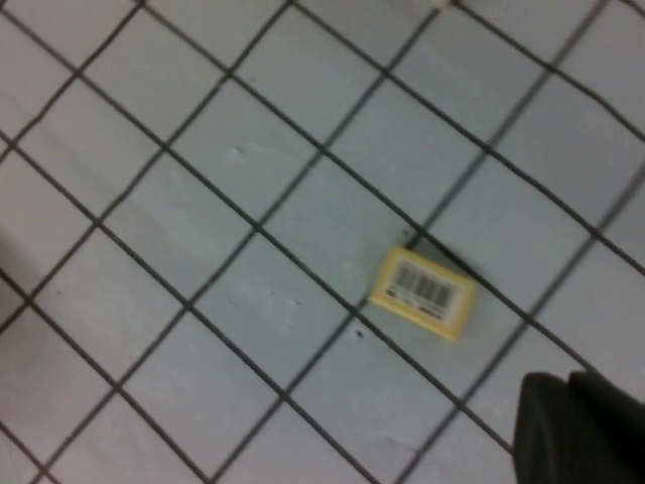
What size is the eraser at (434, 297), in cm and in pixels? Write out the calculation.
True span ≈ 3.8 cm
Endpoints: (379, 271), (468, 313)
Apparent span = √((468 - 379)² + (313 - 271)²) = 98 px
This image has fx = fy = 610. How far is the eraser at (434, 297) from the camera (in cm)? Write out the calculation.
Depth = focal length × true span / apparent span = 610 × 3.8 / 98 = 23.7 cm
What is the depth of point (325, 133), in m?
0.254
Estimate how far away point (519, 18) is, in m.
0.257
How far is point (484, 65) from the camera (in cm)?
25.5
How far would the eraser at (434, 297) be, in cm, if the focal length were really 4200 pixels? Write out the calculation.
Depth = focal length × true span / apparent span = 4200 × 3.8 / 98 = 162.9 cm
